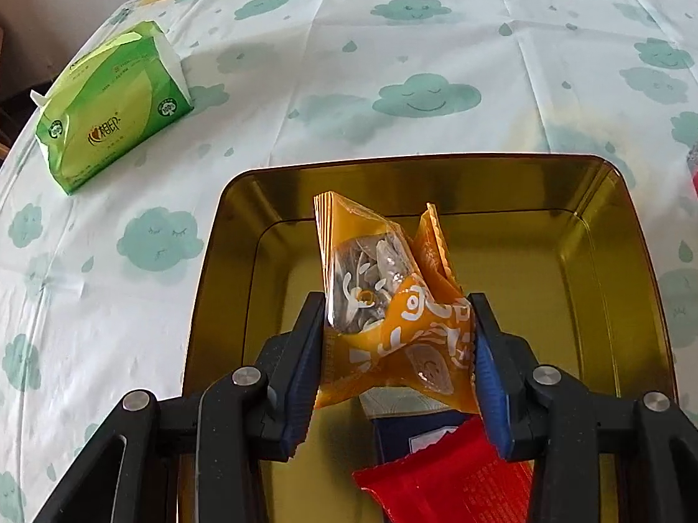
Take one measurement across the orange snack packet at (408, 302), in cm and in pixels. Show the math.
Physical size ≈ 3.9 cm
Edge pixels: (326, 303), (468, 302)
Size in the image = sqrt((468 - 326)^2 + (303 - 302)^2) = 142 px
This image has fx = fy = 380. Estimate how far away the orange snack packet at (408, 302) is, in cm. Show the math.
Distance from the camera = focal length * physical size / size in the image = 380 * 3.9 / 142 = 10.4 cm
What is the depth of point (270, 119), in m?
0.247
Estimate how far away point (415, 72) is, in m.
0.260
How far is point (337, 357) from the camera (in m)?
0.098
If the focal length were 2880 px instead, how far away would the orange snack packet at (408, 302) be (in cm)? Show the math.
Distance from the camera = focal length * physical size / size in the image = 2880 * 3.9 / 142 = 79.1 cm
